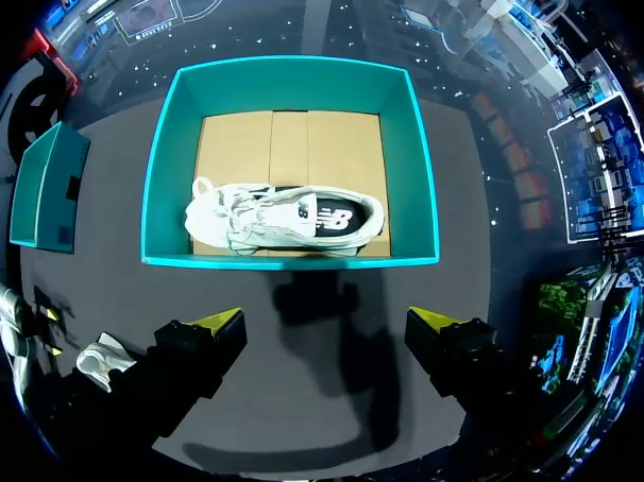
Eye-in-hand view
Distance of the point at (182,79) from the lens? Approximately 23.6 centimeters
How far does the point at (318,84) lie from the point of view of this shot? Approximately 30.8 centimeters
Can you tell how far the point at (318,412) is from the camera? Approximately 35.5 centimeters
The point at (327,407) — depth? Approximately 35.9 centimeters
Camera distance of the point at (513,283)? Approximately 43.4 centimeters
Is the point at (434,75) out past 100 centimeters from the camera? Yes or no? No
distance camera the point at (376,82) Approximately 29.9 centimeters
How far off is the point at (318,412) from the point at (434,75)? Approximately 86.5 centimeters
